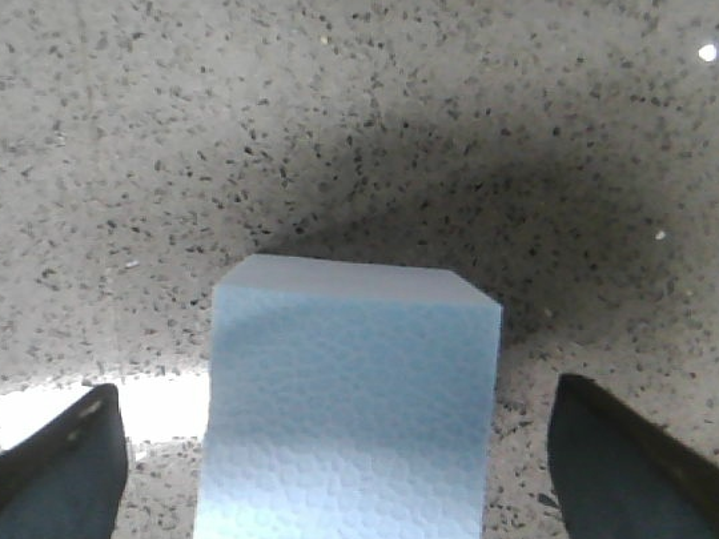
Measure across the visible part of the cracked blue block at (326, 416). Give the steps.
Actual size: about 5.8 cm
Edges: (211, 407), (487, 430)
Apparent size = sqrt((487 - 211)^2 + (430 - 407)^2) = 277 px
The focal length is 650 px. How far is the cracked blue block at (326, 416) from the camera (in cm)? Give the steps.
Distance from the camera = focal length * actual size / apparent size = 650 * 5.8 / 277 = 13.6 cm
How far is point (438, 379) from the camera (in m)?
0.137
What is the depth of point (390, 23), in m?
0.191
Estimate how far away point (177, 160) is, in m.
0.192
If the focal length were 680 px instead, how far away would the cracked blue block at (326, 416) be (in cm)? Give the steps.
Distance from the camera = focal length * actual size / apparent size = 680 * 5.8 / 277 = 14.2 cm
